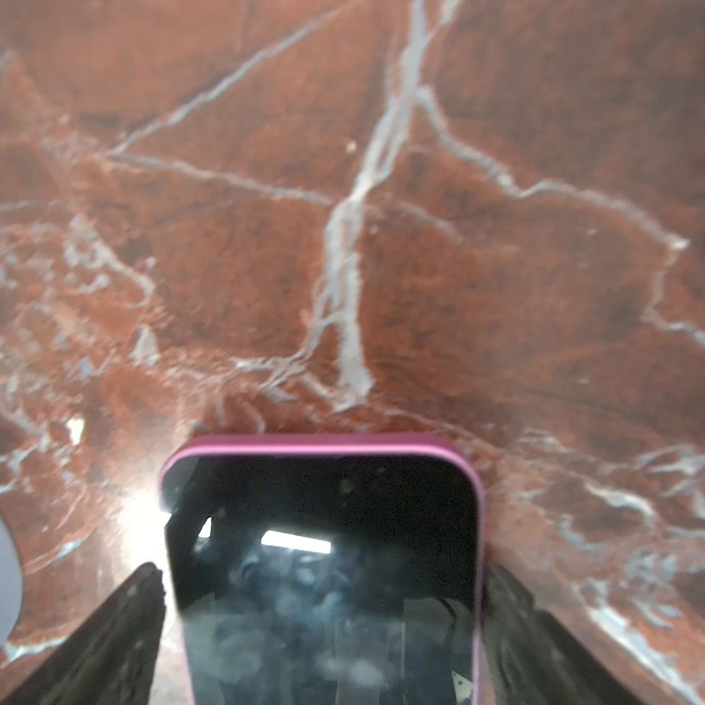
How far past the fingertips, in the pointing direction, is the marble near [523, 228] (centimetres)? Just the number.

2

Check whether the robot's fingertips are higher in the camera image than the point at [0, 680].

yes

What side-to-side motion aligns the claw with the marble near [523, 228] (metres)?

0.04 right

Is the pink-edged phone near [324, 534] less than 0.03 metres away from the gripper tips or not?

yes

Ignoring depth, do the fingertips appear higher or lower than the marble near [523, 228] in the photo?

lower

